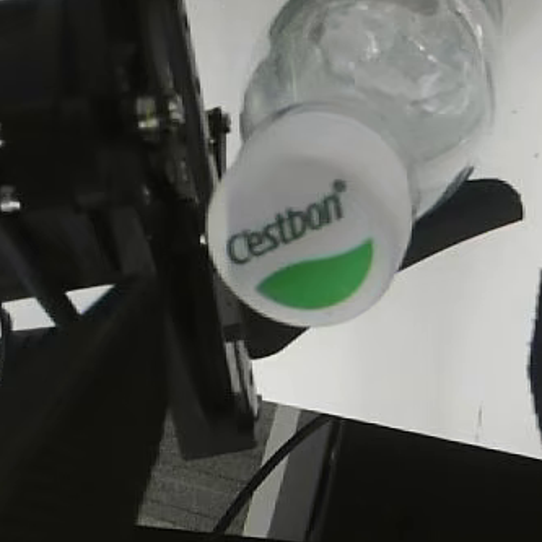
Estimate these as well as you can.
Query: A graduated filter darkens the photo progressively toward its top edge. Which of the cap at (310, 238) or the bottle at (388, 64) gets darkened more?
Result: the bottle
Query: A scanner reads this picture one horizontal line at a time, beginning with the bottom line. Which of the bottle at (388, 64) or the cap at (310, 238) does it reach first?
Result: the cap
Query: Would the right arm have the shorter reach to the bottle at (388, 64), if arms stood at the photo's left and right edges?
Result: yes
